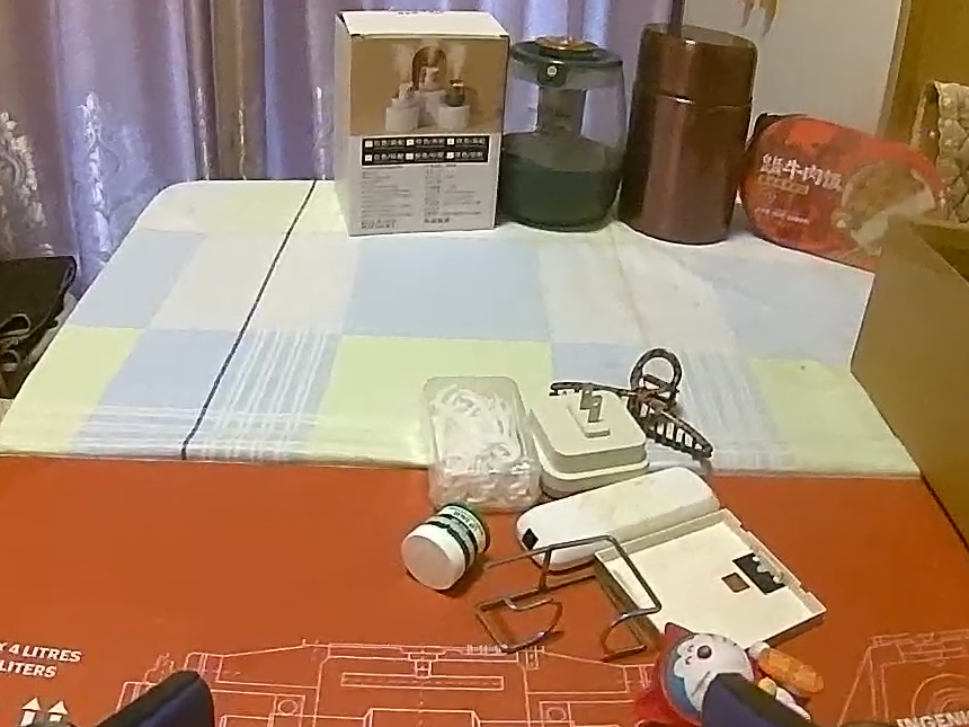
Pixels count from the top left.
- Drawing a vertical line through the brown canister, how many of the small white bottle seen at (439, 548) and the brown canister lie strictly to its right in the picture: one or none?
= none
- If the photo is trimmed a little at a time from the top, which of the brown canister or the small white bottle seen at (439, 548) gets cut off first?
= the brown canister
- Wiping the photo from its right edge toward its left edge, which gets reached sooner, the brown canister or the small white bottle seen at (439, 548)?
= the brown canister
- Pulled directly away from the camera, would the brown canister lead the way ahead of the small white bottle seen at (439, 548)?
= yes
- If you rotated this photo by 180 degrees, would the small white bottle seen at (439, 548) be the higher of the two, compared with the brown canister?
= yes
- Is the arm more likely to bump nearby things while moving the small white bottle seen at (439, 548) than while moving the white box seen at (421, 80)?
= no
